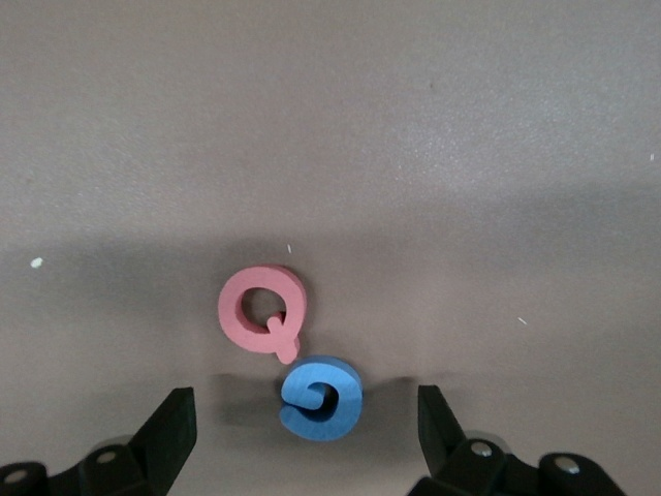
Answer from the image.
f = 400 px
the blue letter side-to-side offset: 0.7 centimetres to the right.
